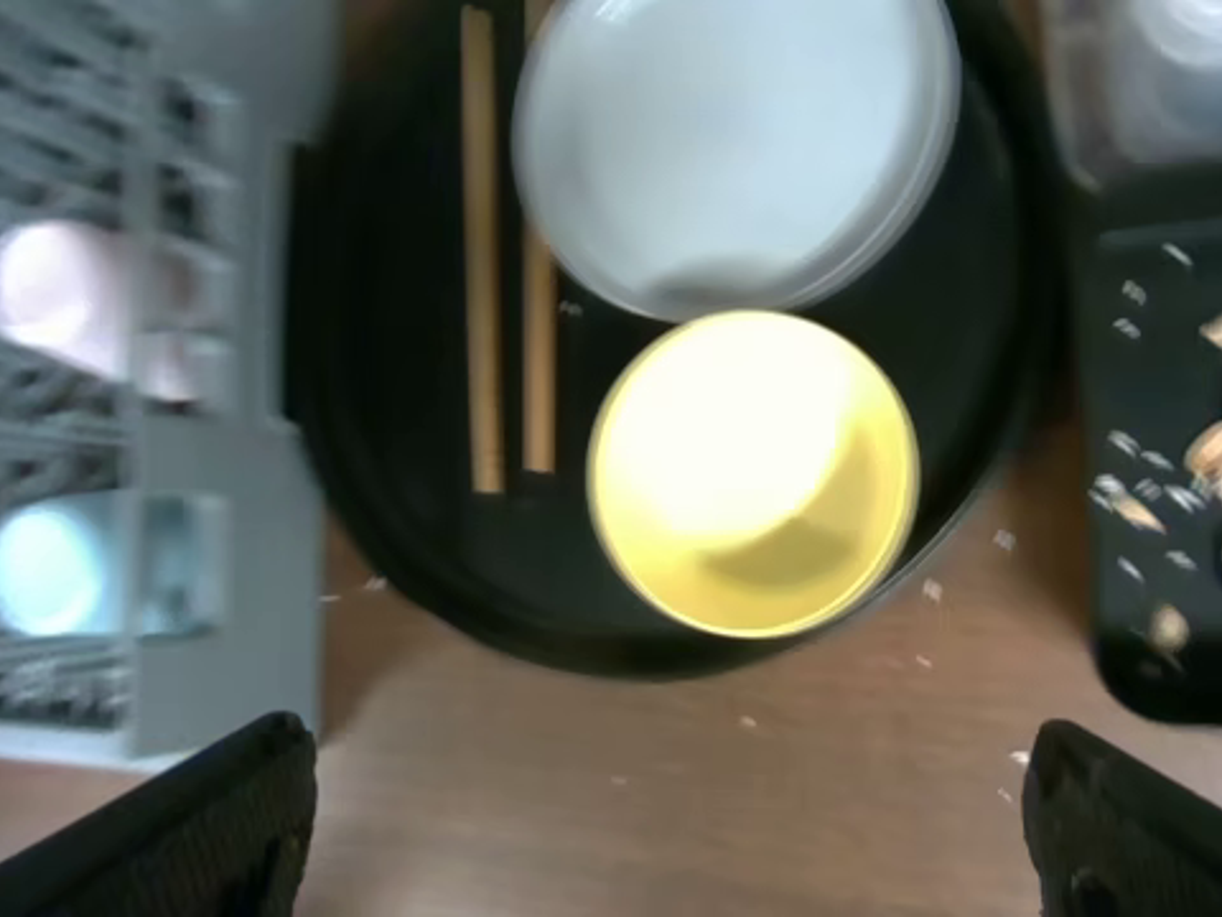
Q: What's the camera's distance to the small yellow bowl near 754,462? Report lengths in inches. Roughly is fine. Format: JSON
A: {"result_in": 14}
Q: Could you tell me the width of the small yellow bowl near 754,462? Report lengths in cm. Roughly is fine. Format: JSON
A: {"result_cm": 12}
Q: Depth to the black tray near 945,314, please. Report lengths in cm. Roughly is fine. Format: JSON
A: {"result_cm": 33}
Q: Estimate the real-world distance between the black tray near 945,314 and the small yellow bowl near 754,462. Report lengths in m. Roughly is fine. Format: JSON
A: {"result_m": 0.10}
